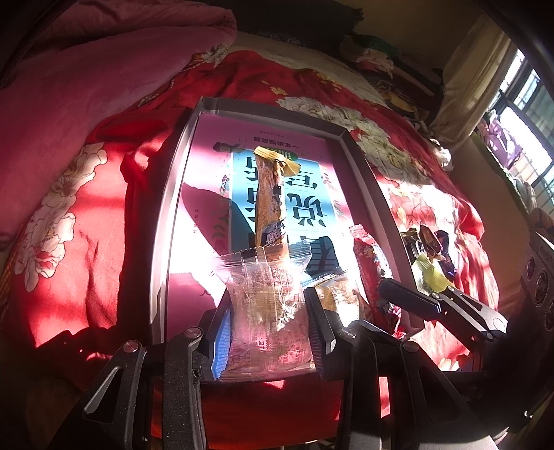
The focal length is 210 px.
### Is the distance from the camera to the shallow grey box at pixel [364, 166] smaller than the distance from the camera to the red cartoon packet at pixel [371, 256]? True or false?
False.

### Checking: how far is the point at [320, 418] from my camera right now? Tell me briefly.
12.3cm from the camera.

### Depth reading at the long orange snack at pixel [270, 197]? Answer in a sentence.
The camera is 15.8cm from the long orange snack at pixel [270, 197].

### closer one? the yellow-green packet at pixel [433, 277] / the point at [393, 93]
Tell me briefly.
Looks like the yellow-green packet at pixel [433, 277].

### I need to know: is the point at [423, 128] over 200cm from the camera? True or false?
False.

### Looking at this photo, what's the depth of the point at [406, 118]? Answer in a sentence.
I'd estimate 125.3cm.

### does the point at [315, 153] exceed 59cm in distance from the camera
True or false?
False.

